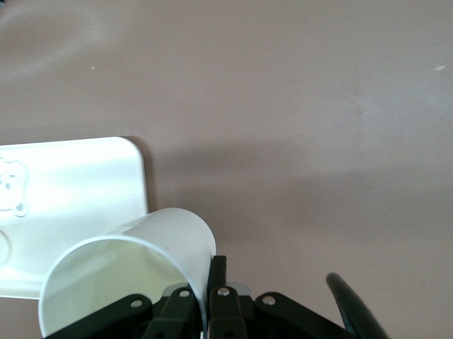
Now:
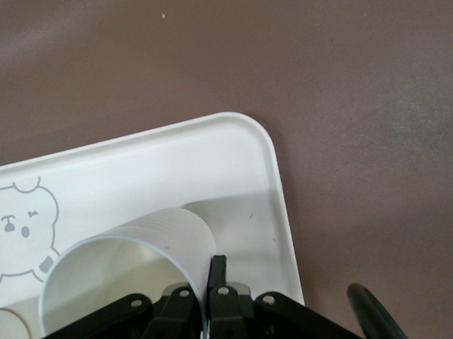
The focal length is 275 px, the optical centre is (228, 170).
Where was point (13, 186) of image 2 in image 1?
[1, 157]
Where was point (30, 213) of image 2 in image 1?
[10, 175]
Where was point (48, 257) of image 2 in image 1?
[21, 202]
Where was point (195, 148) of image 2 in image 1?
[104, 153]
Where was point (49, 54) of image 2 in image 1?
[24, 78]
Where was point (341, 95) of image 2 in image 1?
[183, 135]
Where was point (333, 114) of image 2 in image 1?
[178, 145]
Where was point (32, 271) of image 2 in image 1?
[11, 209]
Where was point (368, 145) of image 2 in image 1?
[194, 165]
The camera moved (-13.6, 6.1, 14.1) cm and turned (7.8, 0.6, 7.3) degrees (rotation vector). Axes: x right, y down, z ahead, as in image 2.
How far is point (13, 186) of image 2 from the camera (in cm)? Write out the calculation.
In image 1: (1, 157)
Lens distortion: small
With the camera's turn undone = (1, 157) rotated by (-7.8, -0.6, -7.3) degrees = (-4, 224)
Parallax in y = 224 - 186 = 38 px
Pixels from centre = 224 - 170 = 54 px
Depth = (focal length * move down - pixels from centre * move ahead) / parallax = (275 * 6.1 - 54 * 14.1) / 38 = (1677.5 - 761.4) / 38 = 916.1 / 38 = 24.1 cm
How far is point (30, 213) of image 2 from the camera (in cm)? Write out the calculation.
In image 1: (10, 175)
Lens distortion: small
With the camera's turn undone = (10, 175) rotated by (-7.8, -0.6, -7.3) degrees = (6, 242)
Parallax in y = 242 - 213 = 29 px
Pixels from centre = 242 - 170 = 72 px
Depth = (focal length * move down - pixels from centre * move ahead) / parallax = (275 * 6.1 - 72 * 14.1) / 29 = (1677.5 - 1015.2) / 29 = 662.3 / 29 = 22.8 cm
